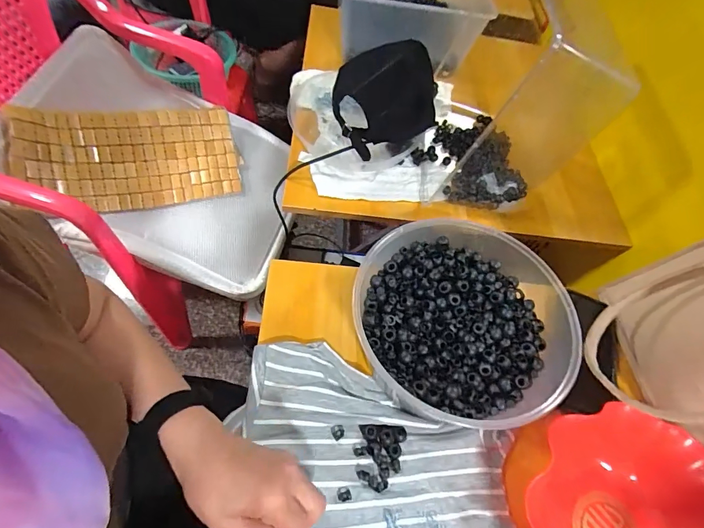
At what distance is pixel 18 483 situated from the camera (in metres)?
0.21

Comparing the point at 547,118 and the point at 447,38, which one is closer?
the point at 447,38

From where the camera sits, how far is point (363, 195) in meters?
0.65

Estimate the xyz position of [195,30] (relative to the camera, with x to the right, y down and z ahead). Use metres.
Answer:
(-0.407, -0.607, 1.025)

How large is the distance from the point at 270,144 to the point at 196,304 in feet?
1.49

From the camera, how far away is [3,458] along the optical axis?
8.00 inches

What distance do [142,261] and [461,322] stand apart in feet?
1.80

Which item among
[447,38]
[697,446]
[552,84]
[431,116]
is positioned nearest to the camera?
[697,446]

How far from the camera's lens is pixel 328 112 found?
70.8 cm

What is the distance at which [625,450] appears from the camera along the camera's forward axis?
0.42 metres

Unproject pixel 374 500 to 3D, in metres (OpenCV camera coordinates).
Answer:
(0.021, 0.228, 0.381)

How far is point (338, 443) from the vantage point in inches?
15.94

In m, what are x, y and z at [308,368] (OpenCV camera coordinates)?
(-0.048, 0.116, 0.437)

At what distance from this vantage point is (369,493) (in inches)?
15.11

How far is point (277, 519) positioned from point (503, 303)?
1.013ft

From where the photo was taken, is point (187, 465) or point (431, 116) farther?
point (431, 116)

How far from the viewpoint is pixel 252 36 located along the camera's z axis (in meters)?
1.15

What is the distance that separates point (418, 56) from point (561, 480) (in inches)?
21.58

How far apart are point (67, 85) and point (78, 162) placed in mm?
180

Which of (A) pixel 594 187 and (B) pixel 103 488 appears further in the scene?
(A) pixel 594 187

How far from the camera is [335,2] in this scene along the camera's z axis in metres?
0.95

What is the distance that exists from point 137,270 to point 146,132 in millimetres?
277

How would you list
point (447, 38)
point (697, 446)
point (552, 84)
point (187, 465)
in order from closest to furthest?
point (187, 465), point (697, 446), point (447, 38), point (552, 84)
